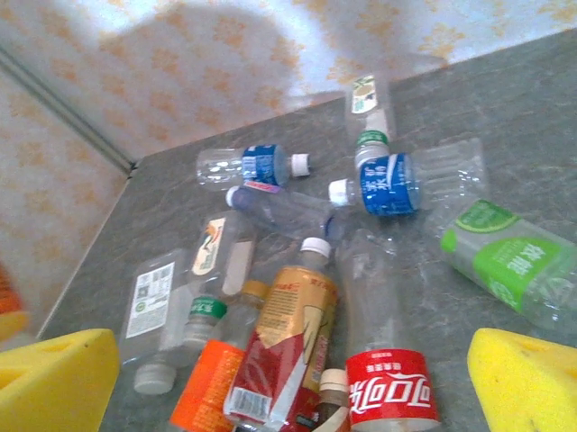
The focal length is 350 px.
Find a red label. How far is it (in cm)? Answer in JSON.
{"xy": [389, 382], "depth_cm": 24.1}
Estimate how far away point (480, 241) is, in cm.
27.5
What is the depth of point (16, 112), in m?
0.667
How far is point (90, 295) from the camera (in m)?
0.578
